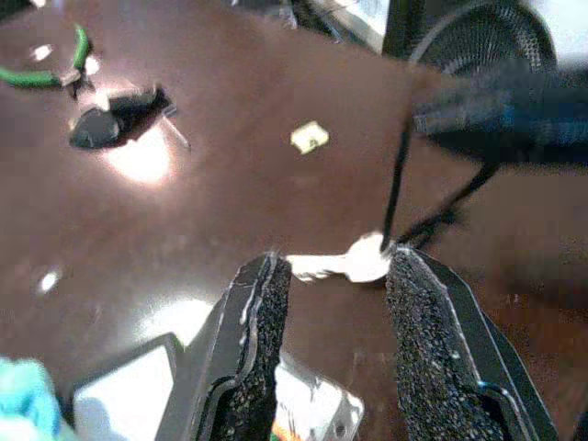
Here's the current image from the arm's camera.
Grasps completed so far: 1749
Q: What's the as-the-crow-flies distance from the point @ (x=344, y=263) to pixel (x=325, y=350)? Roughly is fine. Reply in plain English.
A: About 0.05 m, straight-line.
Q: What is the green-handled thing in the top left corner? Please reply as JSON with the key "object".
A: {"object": "pliers"}
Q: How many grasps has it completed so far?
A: 1749 grasps
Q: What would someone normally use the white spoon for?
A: eating or stirring food
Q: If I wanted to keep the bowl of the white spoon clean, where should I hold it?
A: by its handle
